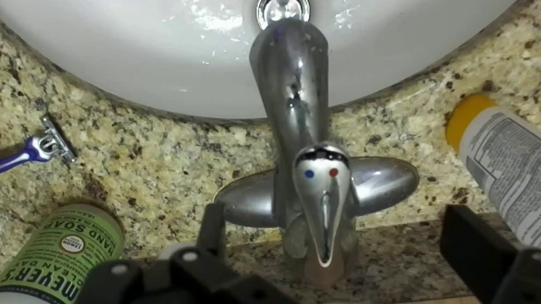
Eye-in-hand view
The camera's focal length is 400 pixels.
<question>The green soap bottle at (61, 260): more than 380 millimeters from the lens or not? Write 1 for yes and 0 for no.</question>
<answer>0</answer>
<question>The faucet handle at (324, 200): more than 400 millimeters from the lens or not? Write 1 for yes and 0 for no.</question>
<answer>0</answer>
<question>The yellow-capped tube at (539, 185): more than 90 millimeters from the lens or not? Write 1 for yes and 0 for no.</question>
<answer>1</answer>
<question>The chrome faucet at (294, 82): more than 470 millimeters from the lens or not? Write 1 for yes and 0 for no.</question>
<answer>0</answer>
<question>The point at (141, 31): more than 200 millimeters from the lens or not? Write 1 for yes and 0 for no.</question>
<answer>1</answer>
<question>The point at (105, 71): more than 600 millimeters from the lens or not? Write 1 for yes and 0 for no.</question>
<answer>0</answer>
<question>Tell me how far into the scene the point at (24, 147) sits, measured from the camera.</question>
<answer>290 millimeters</answer>
